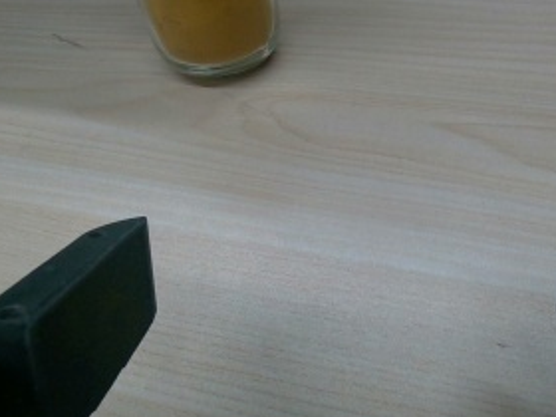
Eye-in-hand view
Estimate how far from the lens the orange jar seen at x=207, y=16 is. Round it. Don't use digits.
Twenty centimetres
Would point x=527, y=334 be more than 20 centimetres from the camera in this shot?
No
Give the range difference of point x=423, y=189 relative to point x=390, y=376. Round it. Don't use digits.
Four centimetres
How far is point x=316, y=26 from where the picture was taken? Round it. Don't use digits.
Twenty-six centimetres
